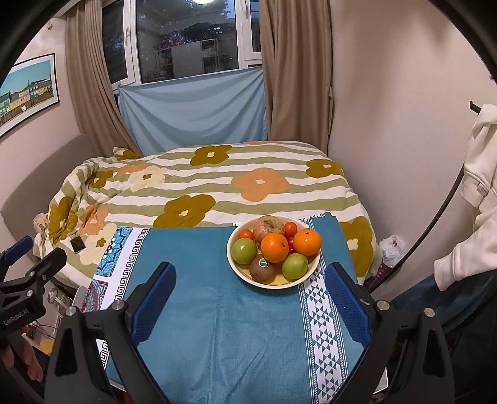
Operator: Am I right that the orange at 275,247 is wider than 1.4 inches?
Robot: yes
Operator: Roughly how far is the desk at 217,326 from the orange at 275,247 in the actual scene?
Robot: roughly 7.3 inches
Operator: Estimate how far from the lens the orange at 275,247 is.
Robot: roughly 13.5 inches
Operator: Give me the depth of the desk at 217,326.
Robot: roughly 11.9 inches
Operator: In this picture, how far from the camera is the bowl at 238,267?
Robot: roughly 14.9 inches
